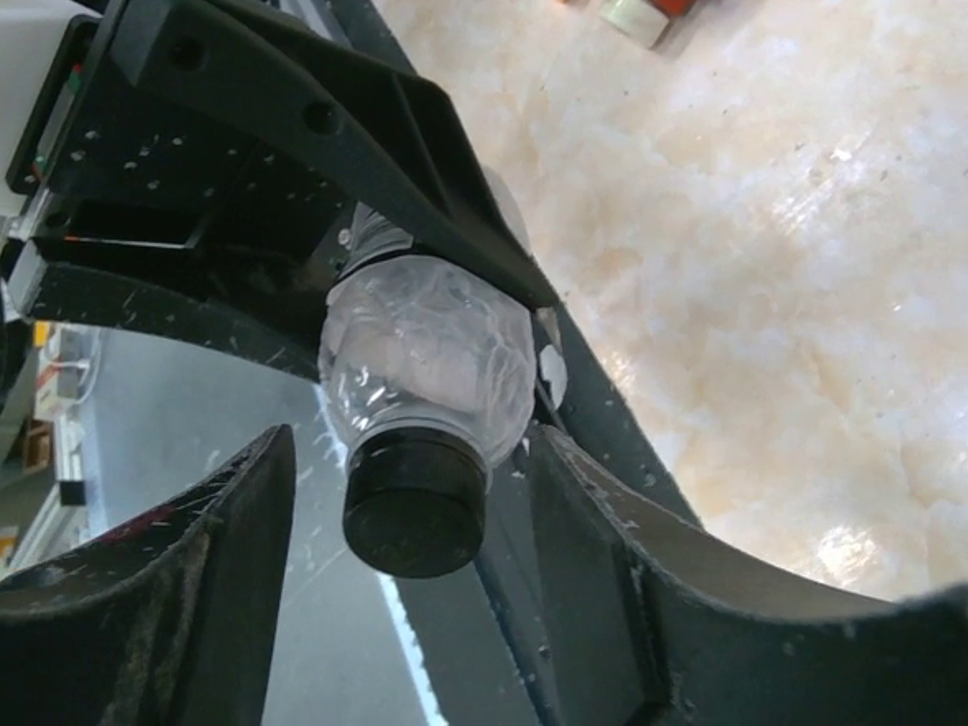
[request] Would the black cap at pixel (x=414, y=495) be too wide for fingers opened to 1 centimeter? Yes or no?
[reply] yes
[request] Relative to the photo, should the bottle be pushed down or up so it arrives at the black cap at pixel (x=414, y=495)?
[reply] down
